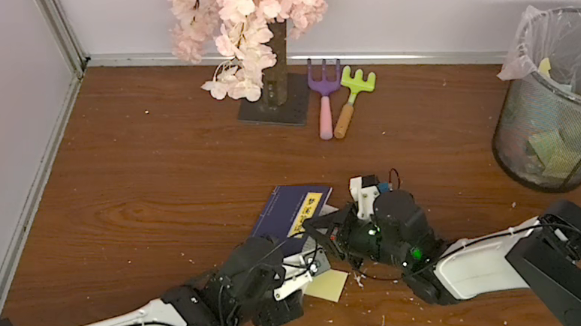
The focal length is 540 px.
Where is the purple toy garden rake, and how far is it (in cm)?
(324, 86), 118.7 cm
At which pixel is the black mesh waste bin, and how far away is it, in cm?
(544, 138), 94.1 cm
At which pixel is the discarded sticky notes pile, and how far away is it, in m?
(559, 160), 0.917 m
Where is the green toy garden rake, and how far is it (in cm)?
(354, 85), 118.7 cm
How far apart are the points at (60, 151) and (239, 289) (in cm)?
61.5
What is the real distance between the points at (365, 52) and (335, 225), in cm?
57.4
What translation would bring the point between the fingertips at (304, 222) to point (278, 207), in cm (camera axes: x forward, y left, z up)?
7.5, 4.7, 1.1
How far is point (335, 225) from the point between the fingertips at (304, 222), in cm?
10.2
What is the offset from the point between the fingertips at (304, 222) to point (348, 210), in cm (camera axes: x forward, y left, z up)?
-7.5, -6.8, 3.4
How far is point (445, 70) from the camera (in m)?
1.225
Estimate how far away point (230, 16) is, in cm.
74.5
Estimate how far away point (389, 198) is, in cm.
76.2
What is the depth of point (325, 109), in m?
1.129
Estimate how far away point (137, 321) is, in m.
0.568
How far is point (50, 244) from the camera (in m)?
0.971
